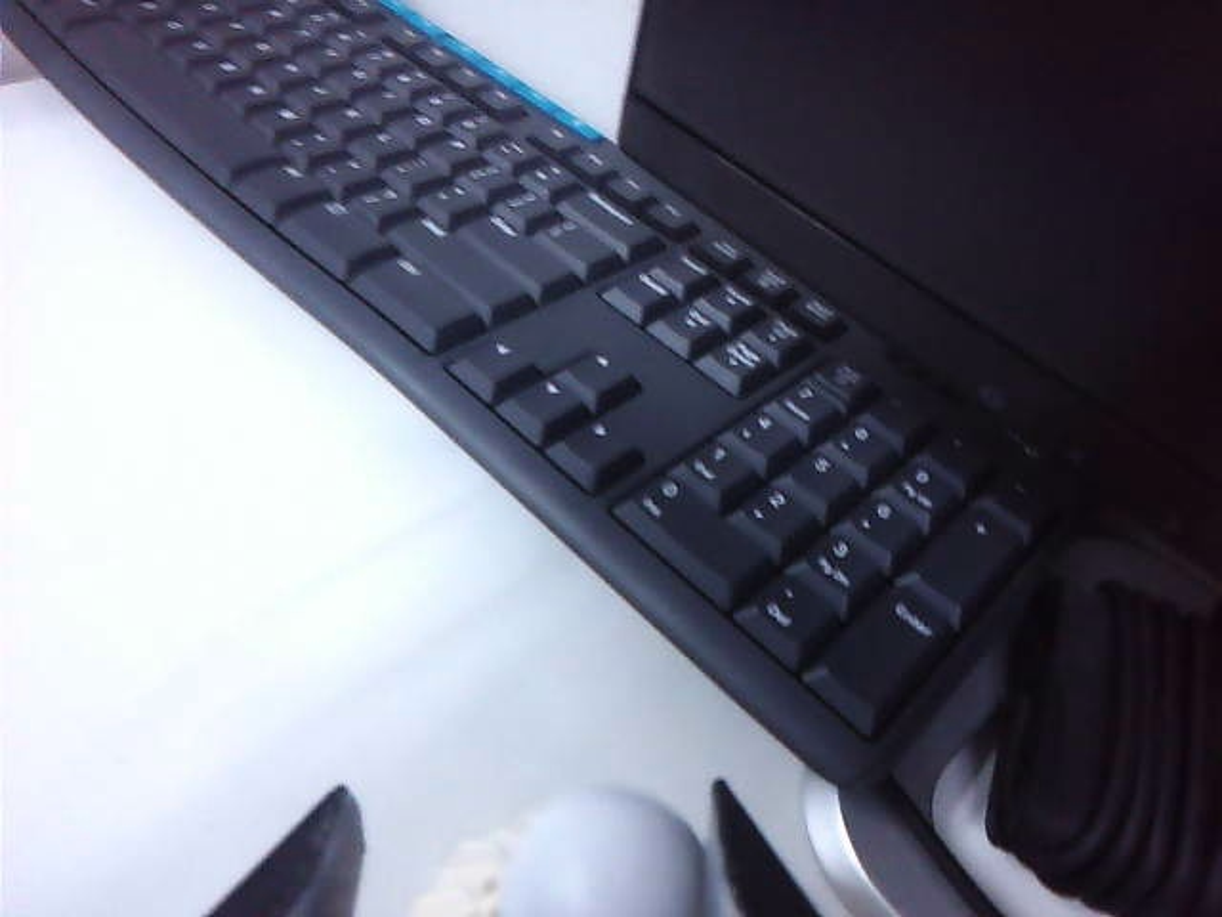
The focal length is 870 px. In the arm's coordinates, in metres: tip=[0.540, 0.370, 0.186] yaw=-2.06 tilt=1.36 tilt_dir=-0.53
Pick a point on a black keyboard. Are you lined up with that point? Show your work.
Black keyboard: pixel (573, 365)
Going straight down, the gripper lands at: (526, 848)
Gap right in the picture ≈ 0.003 m
Gap up in the picture ≈ 0.145 m
Picture right, in the arm's axes = (cos(yaw), sin(yaw)) = (cos(-2.06), sin(-2.06)) = (-0.470, -0.883)
Picture up, in the arm's axes = (-sin(yaw), cos(yaw)) = (0.883, -0.470)
Move = gap right * picture right + gap up * picture up = 0.003 * (-0.470, -0.883) + 0.145 * (0.883, -0.470) = (0.127, -0.071) m
Target = tip + move = (0.540, 0.370) + (0.127, -0.071) = (0.667, 0.299) m
Distance to move = sqrt(0.127^2 + (-0.071)^2) = 0.145 m
Lined up (within 0.02 m)? 0.145 >= 0.02, so no
